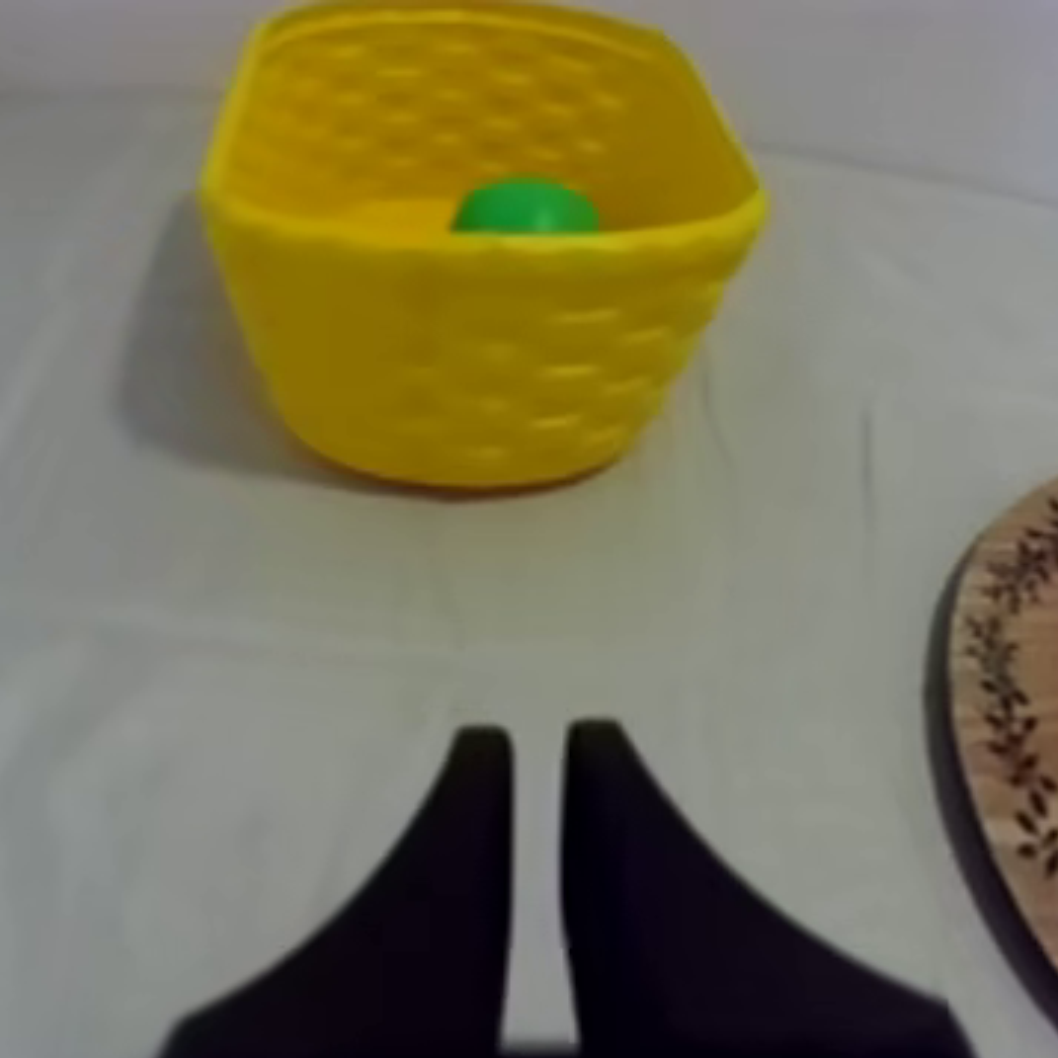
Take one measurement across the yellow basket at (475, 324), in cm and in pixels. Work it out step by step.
Actual size ≈ 18.1 cm
Opposite edges: (208, 245), (754, 245)
Apparent size = 754 - 208 = 546 px
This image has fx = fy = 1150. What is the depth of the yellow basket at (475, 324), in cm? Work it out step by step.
Depth = focal length * actual size / apparent size = 1150 * 18.1 / 546 = 38.1 cm
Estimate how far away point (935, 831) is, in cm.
34.2
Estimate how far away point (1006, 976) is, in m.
0.304
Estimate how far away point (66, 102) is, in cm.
70.3
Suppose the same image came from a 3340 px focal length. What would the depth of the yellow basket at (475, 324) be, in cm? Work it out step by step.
Depth = focal length * actual size / apparent size = 3340 * 18.1 / 546 = 110.7 cm
